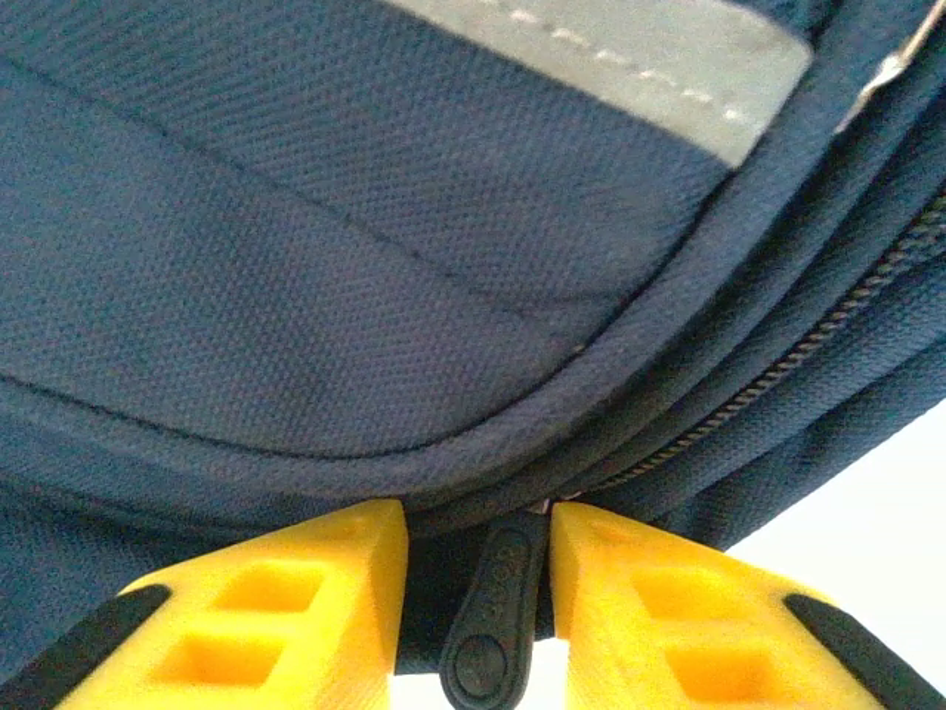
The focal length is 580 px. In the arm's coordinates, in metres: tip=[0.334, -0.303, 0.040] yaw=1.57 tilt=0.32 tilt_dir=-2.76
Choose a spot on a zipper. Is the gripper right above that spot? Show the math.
Zipper: at (924, 240)
Spot straight below the gripper: (476, 533)
Gap right in the image ~ 0.052 m
Gap up in the image ~ 0.048 m
Image right, in the arm's axes = (cos(yaw), sin(yaw)) = (cos(1.57), sin(1.57)) = (0.001, 1.000)
Image up, in the arm's axes = (-sin(yaw), cos(yaw)) = (-1.000, 0.001)
Move = gap right * image right + gap up * image up = 0.052 * (0.001, 1.000) + 0.048 * (-1.000, 0.001) = (-0.048, 0.052) m
Target = tip + move = (0.334, -0.303) + (-0.048, 0.052) = (0.286, -0.251) m
Length of the move = sqrt((-0.048)**2 + 0.052**2) = 0.071 m
Lined up (within 0.02 m)? 0.071 >= 0.02, so no
